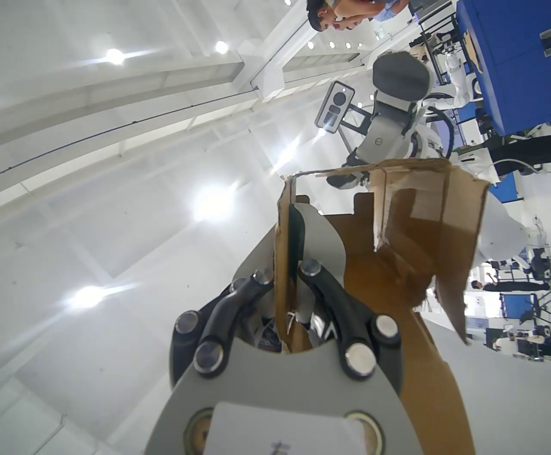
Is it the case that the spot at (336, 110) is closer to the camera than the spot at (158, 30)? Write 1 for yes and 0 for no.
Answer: 1
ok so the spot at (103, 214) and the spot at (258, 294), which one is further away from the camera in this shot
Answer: the spot at (103, 214)
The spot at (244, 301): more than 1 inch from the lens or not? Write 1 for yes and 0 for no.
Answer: 1
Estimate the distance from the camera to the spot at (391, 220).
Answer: 6.2 inches
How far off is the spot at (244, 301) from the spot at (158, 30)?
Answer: 201.0 inches
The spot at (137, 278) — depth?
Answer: 127.9 inches
